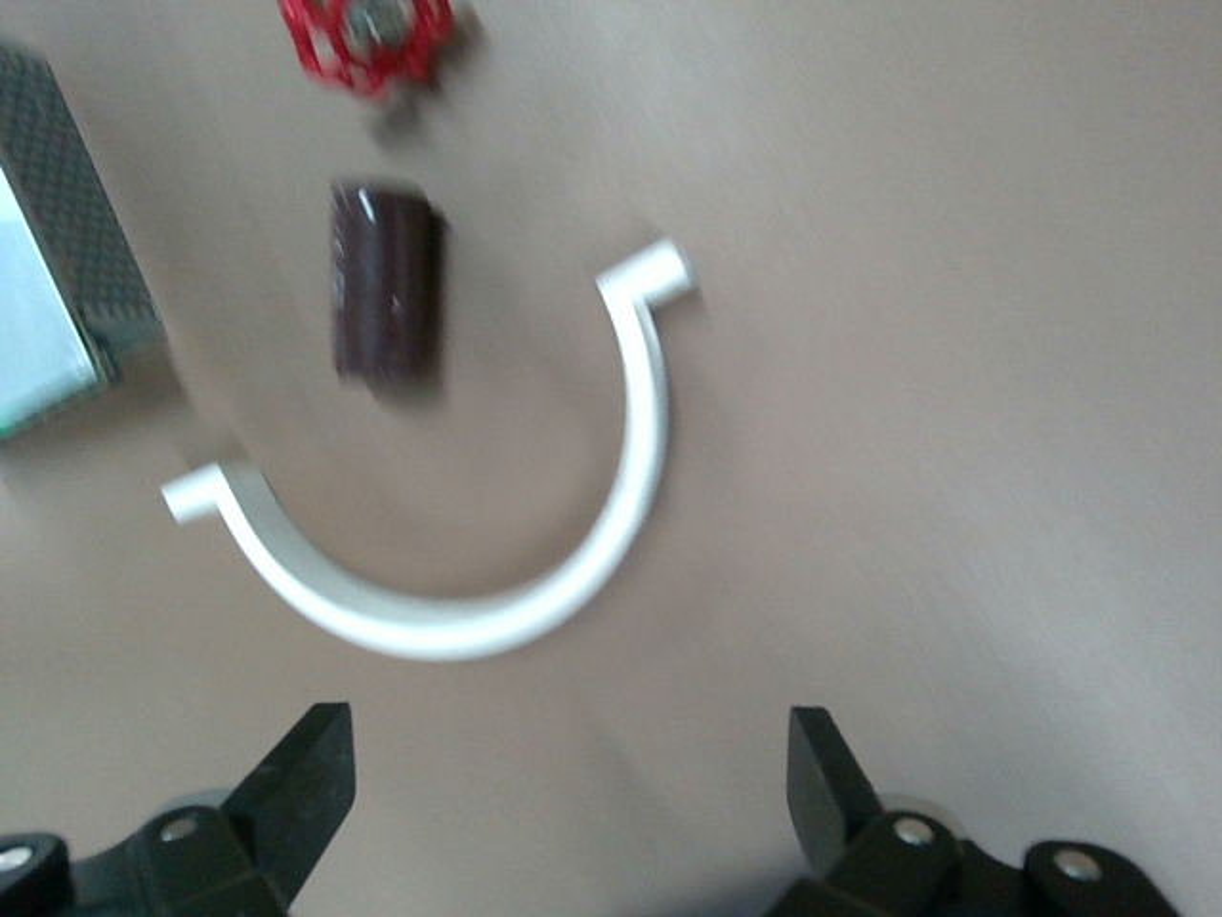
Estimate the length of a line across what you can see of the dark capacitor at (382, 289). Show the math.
Physical span ≈ 3.7 cm
Endpoints: (331, 289), (442, 289)
Apparent span = 442 − 331 = 111 px
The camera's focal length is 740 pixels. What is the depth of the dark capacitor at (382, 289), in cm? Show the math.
Distance = focal length × physical span ÷ apparent span = 740 × 3.7 ÷ 111 = 24.7 cm
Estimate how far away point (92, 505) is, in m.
0.293
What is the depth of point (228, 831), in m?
0.104
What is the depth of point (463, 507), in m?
0.265
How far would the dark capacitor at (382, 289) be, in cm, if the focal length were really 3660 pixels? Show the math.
Distance = focal length × physical span ÷ apparent span = 3660 × 3.7 ÷ 111 = 122.0 cm
